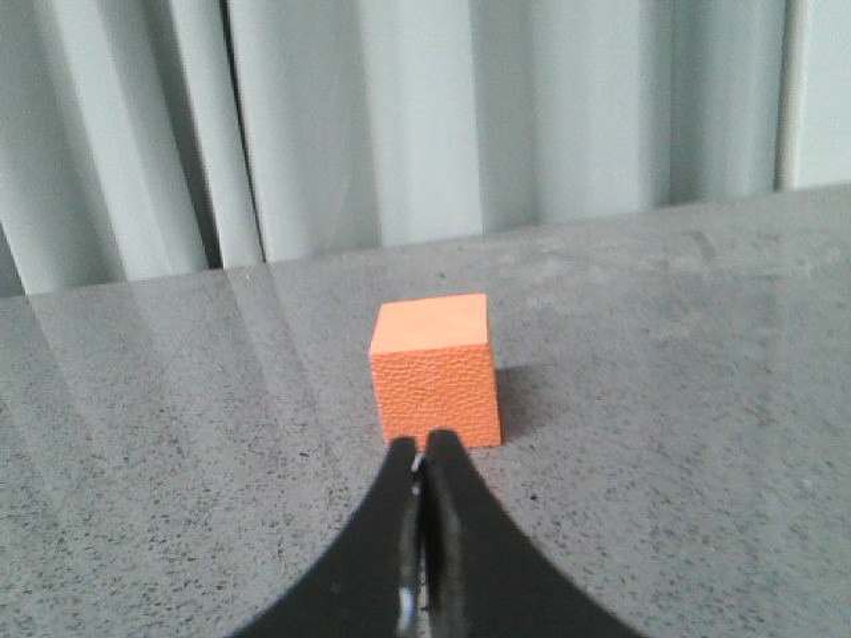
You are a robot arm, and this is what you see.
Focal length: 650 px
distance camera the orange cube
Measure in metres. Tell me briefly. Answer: Looks like 0.309 meters.
